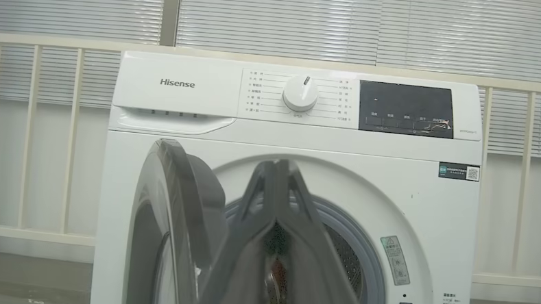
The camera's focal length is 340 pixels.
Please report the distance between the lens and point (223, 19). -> Around 125.1cm.
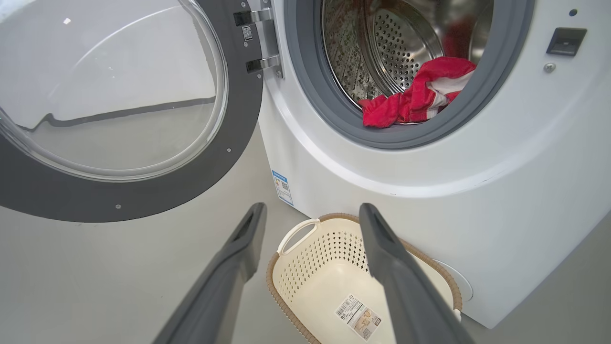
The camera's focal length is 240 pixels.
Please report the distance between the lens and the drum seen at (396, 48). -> Around 57.2cm.
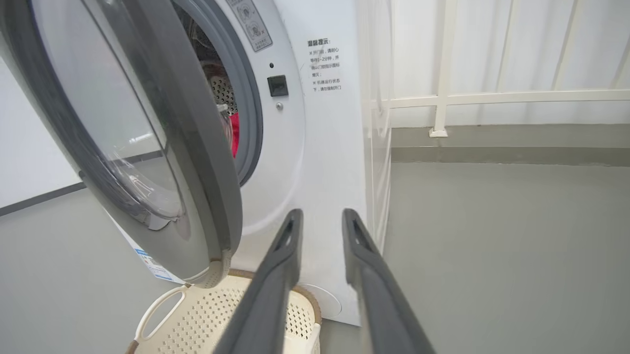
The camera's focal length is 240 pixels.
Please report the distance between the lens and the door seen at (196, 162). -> Around 14.6cm.
